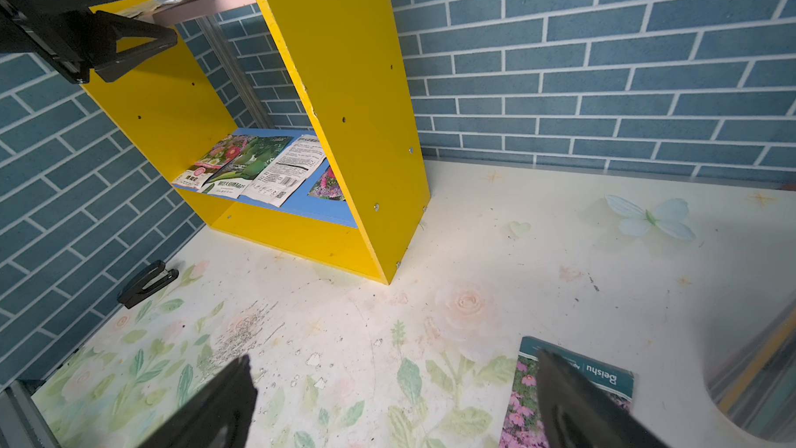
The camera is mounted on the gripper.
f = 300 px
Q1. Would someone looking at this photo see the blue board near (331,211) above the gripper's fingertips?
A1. yep

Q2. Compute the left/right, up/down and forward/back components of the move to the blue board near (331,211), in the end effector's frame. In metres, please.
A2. 0.084 to the left, 0.124 down and 0.315 forward

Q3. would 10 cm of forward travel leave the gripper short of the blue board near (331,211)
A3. yep

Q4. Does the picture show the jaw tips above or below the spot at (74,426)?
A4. above

